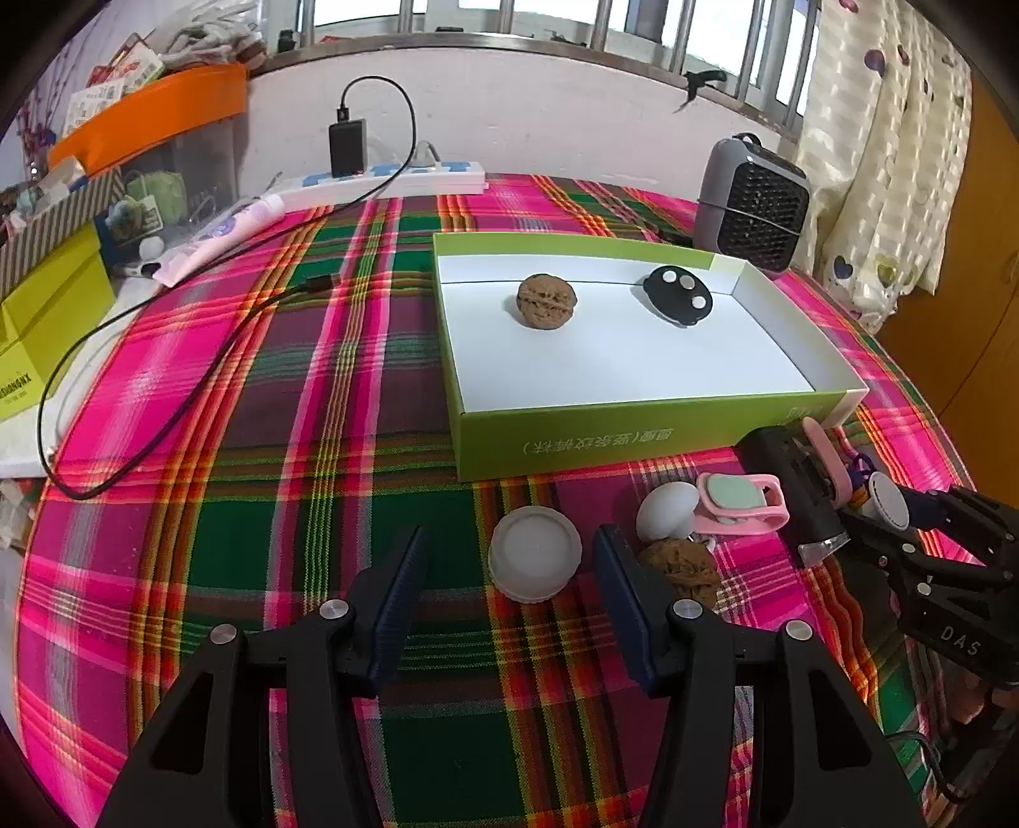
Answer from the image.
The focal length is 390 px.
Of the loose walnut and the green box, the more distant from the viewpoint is the green box.
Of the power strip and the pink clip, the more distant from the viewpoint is the power strip.
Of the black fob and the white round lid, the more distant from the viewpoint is the black fob.
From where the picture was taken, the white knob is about 4.7 inches away.
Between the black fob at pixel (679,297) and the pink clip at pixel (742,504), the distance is 5.8 inches.
